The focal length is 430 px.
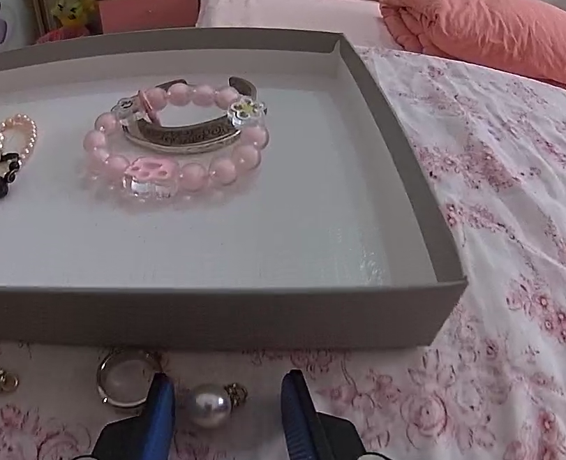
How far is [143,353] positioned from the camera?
12.6 cm

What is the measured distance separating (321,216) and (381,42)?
3.873 ft

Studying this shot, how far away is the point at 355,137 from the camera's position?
220 mm

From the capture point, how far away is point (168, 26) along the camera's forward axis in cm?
166.7

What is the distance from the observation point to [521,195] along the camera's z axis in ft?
0.68

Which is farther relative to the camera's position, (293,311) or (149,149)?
(149,149)

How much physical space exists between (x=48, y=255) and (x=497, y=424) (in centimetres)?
17.8

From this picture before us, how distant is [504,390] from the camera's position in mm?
128

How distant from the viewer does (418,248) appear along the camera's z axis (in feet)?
0.49

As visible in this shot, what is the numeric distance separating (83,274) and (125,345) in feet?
0.13

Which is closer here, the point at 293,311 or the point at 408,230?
the point at 293,311

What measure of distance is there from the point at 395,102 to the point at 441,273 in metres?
0.17

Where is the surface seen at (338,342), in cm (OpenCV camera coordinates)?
(1.8, 3.4, 12.9)

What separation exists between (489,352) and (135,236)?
5.58 inches

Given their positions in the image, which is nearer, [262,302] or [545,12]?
[262,302]

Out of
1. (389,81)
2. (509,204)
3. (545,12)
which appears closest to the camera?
(509,204)

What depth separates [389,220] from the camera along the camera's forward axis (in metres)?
0.17

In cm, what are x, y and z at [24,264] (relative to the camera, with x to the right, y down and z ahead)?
(-10.2, 1.2, 14.9)

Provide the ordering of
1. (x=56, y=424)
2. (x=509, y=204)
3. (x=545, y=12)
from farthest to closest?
1. (x=545, y=12)
2. (x=509, y=204)
3. (x=56, y=424)

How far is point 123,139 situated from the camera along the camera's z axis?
0.685ft

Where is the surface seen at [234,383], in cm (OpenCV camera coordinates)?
(-1.4, 4.6, 12.4)

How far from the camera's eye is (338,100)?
0.810 feet

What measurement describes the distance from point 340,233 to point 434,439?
87 mm
